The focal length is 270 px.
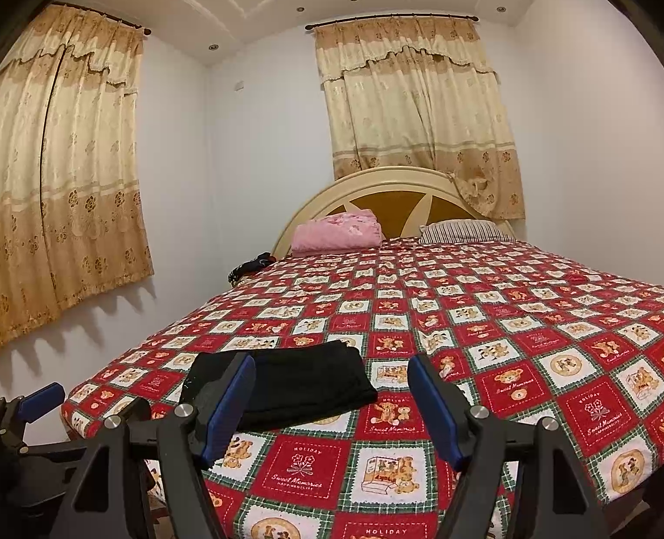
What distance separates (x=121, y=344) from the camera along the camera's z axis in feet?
3.73

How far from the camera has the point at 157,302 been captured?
147.8cm

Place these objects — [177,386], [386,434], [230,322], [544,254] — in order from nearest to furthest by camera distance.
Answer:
[386,434], [177,386], [230,322], [544,254]

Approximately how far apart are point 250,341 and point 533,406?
1.838ft

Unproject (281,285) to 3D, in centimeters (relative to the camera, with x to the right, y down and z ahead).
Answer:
(-20.3, 6.3, 107.0)

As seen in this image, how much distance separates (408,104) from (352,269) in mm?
1503

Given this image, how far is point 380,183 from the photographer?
1875 mm

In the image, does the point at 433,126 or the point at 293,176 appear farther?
the point at 293,176

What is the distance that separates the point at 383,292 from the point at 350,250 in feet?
2.81

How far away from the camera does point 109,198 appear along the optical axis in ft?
3.50

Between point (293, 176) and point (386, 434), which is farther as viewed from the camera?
point (293, 176)

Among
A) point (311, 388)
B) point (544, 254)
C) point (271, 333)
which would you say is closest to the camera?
point (311, 388)

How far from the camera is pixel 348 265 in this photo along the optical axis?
4.152 feet

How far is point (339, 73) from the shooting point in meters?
1.75

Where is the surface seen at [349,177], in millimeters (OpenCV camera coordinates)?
(132, -692, 1923)

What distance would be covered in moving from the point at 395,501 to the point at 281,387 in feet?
0.72

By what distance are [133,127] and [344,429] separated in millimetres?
1902

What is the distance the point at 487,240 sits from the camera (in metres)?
1.44

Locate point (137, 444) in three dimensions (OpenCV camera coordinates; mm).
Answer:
(-66, 57, 57)

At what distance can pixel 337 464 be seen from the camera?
231mm

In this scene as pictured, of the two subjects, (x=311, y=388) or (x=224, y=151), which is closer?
(x=311, y=388)

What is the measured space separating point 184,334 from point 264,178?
1740 millimetres

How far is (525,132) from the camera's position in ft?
4.96
